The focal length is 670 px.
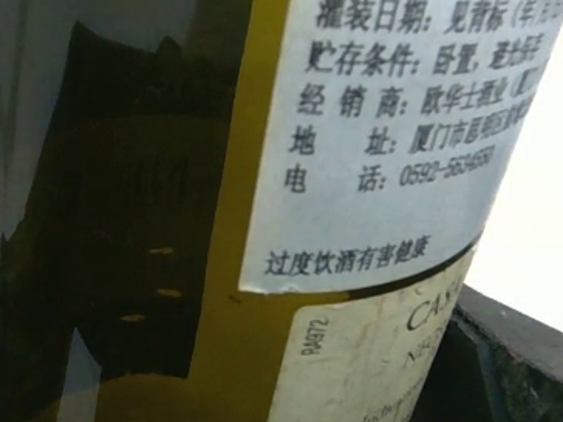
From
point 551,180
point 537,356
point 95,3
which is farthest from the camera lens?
point 551,180

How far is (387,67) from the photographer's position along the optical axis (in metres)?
0.058

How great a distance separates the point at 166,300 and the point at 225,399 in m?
0.014

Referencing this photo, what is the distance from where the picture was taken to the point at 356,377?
7.6 centimetres

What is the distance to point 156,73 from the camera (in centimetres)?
5.5

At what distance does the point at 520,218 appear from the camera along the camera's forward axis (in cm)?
32.8

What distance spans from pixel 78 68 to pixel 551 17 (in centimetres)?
4.5

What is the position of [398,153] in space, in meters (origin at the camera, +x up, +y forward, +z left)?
(0.005, 0.063, -0.010)

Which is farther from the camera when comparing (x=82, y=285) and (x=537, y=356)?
(x=537, y=356)

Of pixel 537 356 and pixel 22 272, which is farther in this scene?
pixel 537 356

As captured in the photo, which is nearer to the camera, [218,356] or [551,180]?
[218,356]

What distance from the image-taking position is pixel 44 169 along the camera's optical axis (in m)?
0.060

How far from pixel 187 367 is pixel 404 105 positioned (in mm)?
33

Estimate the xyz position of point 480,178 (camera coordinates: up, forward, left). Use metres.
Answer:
(0.003, 0.073, -0.020)

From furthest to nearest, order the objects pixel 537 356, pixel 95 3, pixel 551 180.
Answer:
pixel 551 180 → pixel 537 356 → pixel 95 3

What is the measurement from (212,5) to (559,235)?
0.993 ft

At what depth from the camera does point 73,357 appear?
0.069 m

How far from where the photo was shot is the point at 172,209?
6.1cm

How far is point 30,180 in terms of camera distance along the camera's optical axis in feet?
0.200

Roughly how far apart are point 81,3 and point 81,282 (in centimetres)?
2.7

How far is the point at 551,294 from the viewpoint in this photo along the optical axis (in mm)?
320

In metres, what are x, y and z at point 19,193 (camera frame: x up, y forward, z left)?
(0.002, 0.062, 0.026)

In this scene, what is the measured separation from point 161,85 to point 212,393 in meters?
0.033
